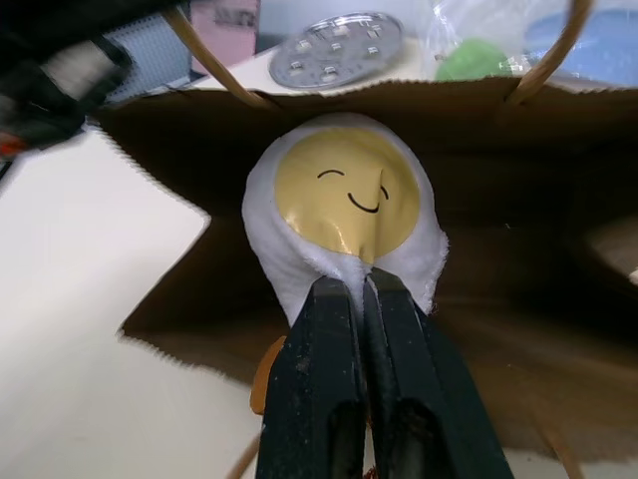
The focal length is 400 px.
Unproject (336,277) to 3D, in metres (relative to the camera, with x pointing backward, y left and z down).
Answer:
(-0.093, -0.005, 0.009)

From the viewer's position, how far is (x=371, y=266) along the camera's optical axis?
9.7 centimetres

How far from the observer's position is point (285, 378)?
0.06 m

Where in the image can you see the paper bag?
(518, 230)

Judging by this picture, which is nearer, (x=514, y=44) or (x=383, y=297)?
(x=383, y=297)

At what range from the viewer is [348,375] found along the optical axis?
62 mm

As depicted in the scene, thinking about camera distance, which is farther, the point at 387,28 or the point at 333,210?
the point at 387,28

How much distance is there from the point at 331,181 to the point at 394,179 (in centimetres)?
2.0

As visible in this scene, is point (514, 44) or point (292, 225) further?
point (514, 44)

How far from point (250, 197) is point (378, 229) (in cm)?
4.0

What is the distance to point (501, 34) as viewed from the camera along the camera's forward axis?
422mm

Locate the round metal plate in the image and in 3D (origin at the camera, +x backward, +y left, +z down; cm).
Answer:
[334, 45], at (-62.1, -3.2, -30.9)

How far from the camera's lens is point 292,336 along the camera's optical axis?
73 mm

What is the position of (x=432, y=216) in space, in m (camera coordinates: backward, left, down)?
(-0.129, -0.039, -0.008)

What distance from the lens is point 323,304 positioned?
7.7cm

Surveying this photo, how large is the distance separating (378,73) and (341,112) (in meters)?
0.47

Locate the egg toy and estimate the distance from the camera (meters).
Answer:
(344, 214), 0.104 meters

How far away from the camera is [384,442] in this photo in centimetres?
6.4

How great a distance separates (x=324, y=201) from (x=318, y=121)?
3.7 centimetres

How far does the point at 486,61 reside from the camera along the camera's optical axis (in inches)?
15.49
